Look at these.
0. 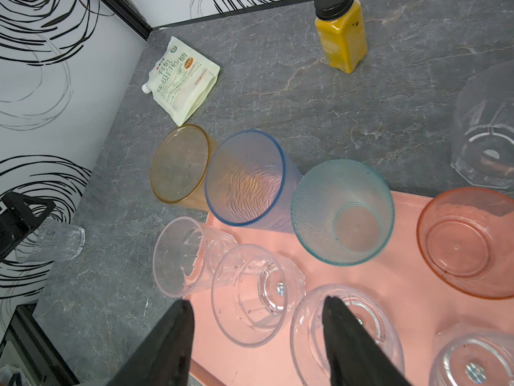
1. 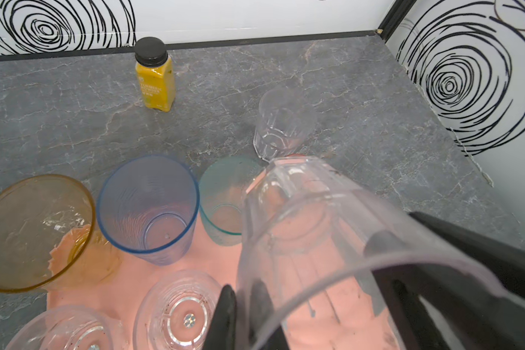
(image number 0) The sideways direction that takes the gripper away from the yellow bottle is left.
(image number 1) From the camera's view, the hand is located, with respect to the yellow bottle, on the right.
